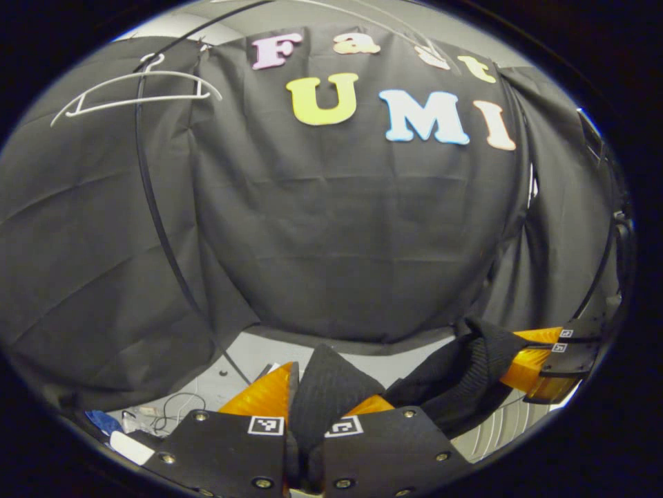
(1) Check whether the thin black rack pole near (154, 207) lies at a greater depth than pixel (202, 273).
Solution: No.
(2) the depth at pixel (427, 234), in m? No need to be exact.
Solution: 0.80 metres.
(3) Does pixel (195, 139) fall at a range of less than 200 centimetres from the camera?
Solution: Yes.
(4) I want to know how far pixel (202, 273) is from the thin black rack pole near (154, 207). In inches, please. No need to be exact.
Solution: 28 inches.
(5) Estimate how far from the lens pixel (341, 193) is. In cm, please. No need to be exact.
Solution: 78 centimetres.
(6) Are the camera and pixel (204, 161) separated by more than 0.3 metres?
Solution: Yes.
